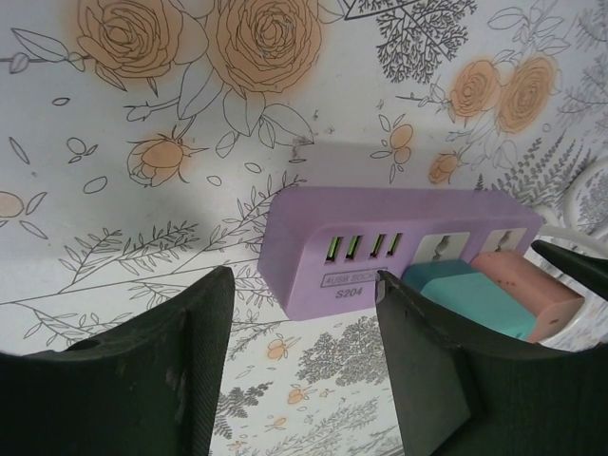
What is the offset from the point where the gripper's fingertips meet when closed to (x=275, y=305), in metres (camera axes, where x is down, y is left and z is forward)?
(0.021, 0.014, 0.044)

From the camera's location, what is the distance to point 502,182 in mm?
226

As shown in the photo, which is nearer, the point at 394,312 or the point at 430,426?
the point at 430,426

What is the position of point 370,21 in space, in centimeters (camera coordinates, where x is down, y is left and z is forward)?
(-7.5, -2.5, 13.4)

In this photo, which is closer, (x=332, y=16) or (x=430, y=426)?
(x=430, y=426)

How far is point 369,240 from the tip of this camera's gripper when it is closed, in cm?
3.0

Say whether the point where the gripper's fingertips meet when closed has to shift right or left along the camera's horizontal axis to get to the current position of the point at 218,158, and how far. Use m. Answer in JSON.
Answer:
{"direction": "left", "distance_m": 0.031}

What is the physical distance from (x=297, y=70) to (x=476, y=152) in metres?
0.118

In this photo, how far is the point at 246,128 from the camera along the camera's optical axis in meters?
0.135

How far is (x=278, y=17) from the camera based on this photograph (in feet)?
0.393

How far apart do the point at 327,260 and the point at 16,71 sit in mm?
114

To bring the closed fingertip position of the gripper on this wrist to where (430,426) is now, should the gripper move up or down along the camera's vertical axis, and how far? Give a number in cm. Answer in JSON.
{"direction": "down", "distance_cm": 2.5}

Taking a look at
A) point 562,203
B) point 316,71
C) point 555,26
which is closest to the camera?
point 316,71

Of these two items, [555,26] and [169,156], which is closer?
[169,156]

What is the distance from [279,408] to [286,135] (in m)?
0.191

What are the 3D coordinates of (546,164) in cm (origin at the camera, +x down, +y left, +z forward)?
(-4.1, -15.9, 23.7)

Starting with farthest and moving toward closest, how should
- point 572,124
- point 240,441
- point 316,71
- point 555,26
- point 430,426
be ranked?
point 240,441
point 572,124
point 555,26
point 316,71
point 430,426

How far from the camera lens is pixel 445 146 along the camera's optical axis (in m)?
0.186

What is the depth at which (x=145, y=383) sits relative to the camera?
6.9 cm

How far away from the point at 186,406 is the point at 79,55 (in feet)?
0.322

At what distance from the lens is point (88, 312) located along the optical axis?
0.146 metres

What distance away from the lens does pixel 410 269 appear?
17.2 cm

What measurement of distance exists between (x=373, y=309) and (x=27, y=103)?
0.202 m

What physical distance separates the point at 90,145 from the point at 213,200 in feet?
0.150

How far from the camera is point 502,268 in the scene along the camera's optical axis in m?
0.189

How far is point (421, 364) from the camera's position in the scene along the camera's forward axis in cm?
8.7

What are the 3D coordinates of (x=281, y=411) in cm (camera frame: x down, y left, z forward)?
(12.6, 1.3, 25.5)
